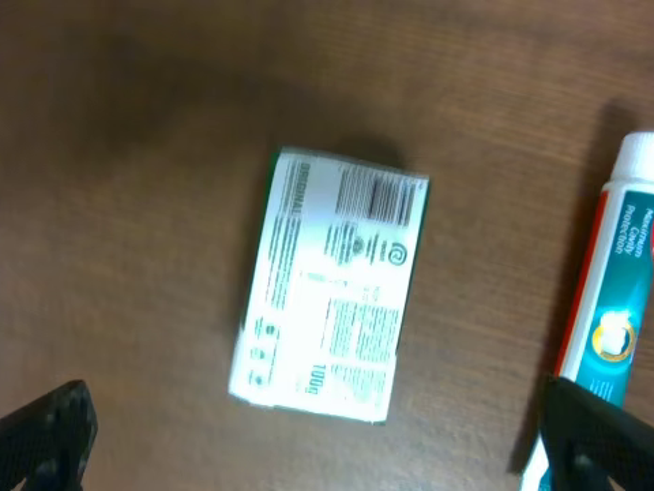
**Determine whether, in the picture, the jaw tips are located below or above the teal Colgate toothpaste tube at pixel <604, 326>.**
below

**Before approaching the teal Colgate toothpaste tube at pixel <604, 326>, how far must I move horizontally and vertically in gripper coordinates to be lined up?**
right 111 mm and down 25 mm

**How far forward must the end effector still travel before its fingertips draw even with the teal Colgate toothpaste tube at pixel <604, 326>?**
65 mm

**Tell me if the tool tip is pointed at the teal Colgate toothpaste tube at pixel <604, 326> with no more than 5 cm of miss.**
no

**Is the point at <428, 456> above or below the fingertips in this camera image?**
below

